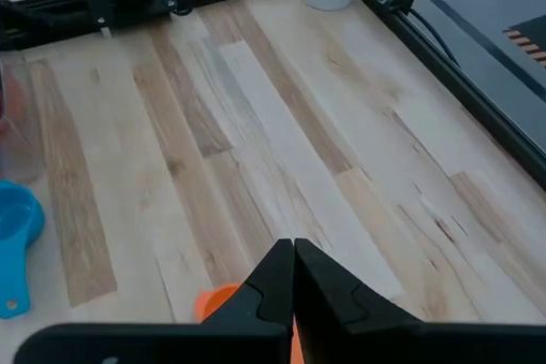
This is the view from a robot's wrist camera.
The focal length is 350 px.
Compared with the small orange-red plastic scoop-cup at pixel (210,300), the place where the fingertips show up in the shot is higher.
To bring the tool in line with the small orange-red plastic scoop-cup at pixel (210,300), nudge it left.
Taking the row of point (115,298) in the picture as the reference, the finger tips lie above it.
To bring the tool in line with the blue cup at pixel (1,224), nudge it left.
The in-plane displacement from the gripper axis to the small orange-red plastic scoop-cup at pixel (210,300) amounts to 5.6 cm left and 14.1 cm down.
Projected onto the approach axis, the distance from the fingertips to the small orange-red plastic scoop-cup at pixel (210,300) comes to 16.2 cm.
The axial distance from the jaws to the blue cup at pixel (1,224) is 23.5 cm.
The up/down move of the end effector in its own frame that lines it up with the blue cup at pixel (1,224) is 10.2 cm down.
